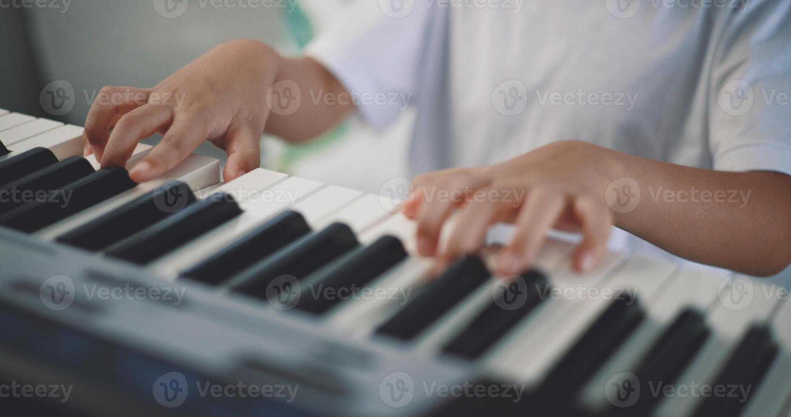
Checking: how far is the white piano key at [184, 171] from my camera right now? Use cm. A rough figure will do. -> About 57 cm from the camera.
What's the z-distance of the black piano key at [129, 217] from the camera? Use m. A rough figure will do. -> About 0.51 m from the camera.
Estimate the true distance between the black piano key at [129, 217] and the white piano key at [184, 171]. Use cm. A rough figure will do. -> Somewhere around 7 cm.
